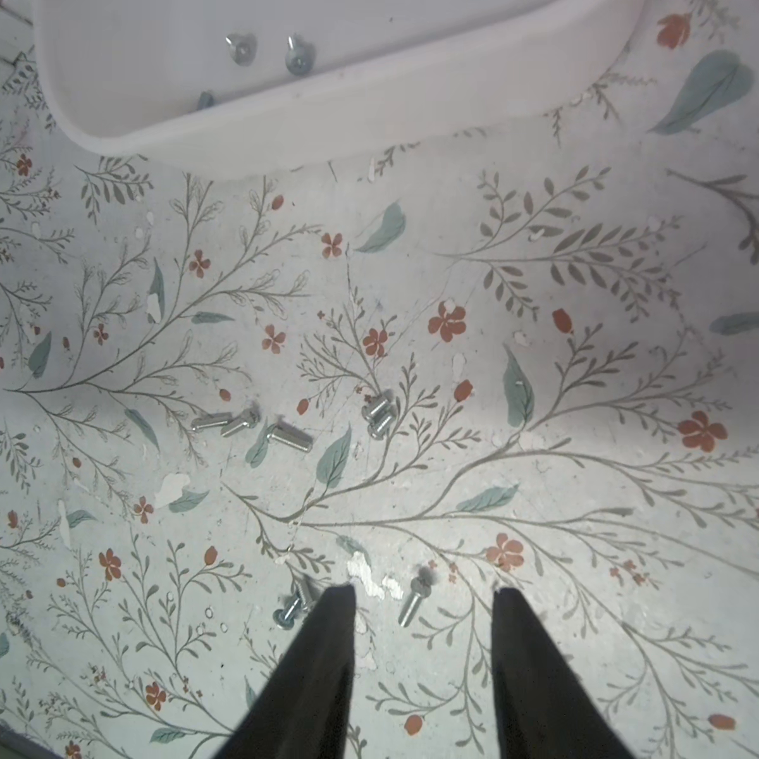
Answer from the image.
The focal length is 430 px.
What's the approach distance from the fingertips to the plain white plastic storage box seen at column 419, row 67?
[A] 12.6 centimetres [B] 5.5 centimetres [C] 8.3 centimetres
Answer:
[C]
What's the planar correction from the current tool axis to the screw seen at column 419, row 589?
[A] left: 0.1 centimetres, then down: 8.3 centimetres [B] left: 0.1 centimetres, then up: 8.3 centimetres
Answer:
[A]
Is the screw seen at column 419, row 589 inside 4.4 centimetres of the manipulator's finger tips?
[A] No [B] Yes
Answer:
[A]
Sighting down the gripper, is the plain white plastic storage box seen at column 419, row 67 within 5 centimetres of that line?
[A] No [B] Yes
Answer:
[A]
